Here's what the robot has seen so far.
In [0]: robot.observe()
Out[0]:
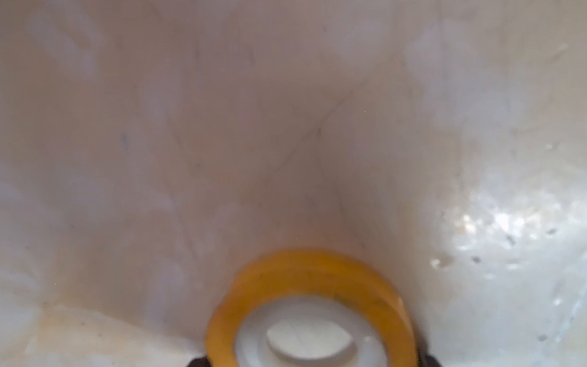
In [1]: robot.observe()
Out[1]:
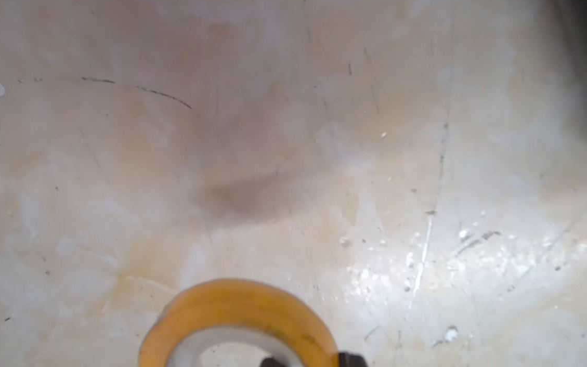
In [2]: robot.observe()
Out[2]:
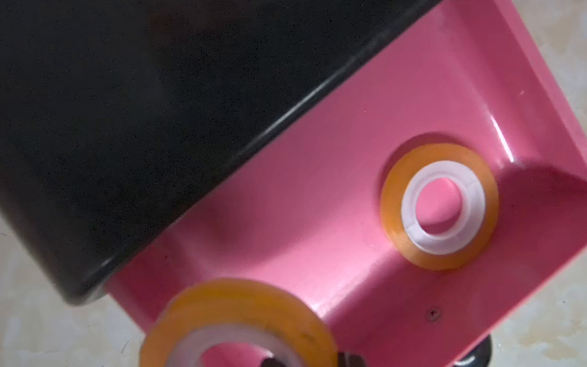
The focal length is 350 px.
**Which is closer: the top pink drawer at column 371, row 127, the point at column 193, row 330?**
It's the point at column 193, row 330.

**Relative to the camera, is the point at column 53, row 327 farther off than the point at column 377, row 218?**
Yes.

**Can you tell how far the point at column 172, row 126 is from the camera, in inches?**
Around 3.9 inches.

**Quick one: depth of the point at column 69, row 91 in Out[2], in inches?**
Around 3.9 inches.

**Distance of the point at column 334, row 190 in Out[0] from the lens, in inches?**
Approximately 3.1 inches.

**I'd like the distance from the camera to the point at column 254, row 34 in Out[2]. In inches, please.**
About 3.9 inches.

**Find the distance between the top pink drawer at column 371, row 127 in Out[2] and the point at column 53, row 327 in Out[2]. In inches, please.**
That's roughly 11.4 inches.

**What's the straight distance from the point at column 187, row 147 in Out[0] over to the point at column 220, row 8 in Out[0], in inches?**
I'd say 1.1 inches.

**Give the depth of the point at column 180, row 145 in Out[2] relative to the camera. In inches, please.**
Estimated at 3.9 inches.

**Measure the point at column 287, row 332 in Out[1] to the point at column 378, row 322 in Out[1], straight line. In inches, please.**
Just about 3.7 inches.

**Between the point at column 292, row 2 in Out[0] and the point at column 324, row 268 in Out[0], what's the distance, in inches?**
Somewhere around 2.1 inches.

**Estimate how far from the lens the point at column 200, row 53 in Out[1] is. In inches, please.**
5.4 inches from the camera.

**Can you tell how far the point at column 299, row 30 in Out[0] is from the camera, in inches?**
It's roughly 2.6 inches from the lens.

